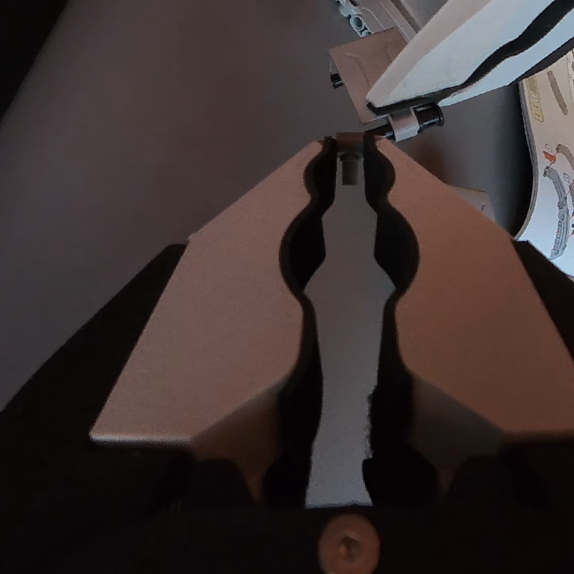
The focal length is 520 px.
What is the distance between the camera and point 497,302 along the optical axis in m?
0.080

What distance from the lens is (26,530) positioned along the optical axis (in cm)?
6.6

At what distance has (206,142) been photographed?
0.593ft

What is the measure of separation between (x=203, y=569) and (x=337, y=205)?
16.1 cm

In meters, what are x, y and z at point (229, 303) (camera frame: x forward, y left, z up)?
(0.087, 0.008, -0.001)

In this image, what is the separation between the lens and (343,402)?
19.7 cm

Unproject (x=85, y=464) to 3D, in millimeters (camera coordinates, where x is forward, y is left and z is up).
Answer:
(70, 23, -19)

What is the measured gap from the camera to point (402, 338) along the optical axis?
3.06 inches

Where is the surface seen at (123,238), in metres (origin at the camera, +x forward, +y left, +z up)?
(0.167, 0.049, 0.017)

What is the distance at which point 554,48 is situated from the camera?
171mm

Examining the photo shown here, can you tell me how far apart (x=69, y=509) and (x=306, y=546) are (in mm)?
27

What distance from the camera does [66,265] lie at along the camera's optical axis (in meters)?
0.160

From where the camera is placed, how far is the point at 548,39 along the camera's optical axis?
15.8cm

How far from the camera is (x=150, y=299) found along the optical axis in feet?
0.291
